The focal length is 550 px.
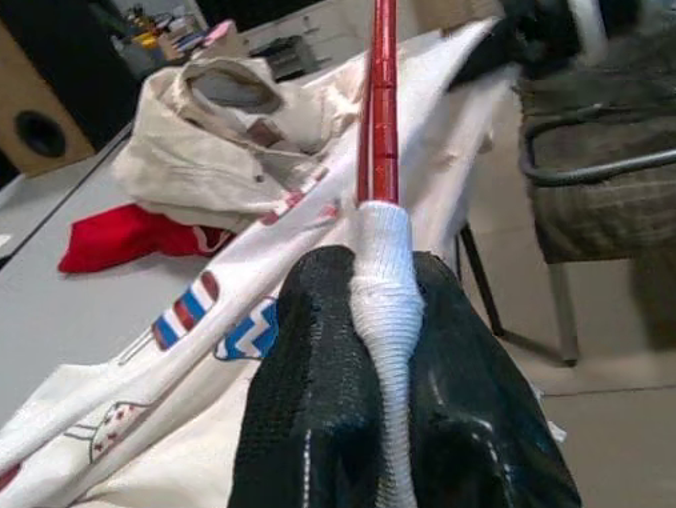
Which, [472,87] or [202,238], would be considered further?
[202,238]

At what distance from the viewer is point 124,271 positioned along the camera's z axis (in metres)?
0.678

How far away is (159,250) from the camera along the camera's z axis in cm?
67.7

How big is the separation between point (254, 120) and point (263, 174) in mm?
90

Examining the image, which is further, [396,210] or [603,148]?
[603,148]

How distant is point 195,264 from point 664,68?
3.140 feet

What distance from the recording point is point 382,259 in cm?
7.5

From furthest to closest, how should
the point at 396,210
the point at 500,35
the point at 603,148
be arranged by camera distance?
the point at 603,148 > the point at 500,35 > the point at 396,210

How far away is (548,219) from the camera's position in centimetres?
92.8

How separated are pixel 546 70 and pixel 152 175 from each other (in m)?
0.401

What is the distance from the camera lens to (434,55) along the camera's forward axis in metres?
0.337

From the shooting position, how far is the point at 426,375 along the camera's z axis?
0.063m

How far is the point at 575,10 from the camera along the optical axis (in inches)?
12.39

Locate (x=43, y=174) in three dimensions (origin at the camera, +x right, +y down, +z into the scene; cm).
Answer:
(-64.6, -17.5, 115.7)

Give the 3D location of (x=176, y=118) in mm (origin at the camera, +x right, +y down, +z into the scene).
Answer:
(-166, -140, 548)

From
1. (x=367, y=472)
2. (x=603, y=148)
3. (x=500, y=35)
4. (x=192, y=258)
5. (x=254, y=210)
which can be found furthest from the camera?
(x=603, y=148)

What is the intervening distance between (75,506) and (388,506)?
0.949 ft

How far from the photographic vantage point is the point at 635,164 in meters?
0.904

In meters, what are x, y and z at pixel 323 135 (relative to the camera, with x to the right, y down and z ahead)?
(-0.019, -0.152, 0.690)

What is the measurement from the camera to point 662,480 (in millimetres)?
919

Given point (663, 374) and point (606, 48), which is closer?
point (606, 48)
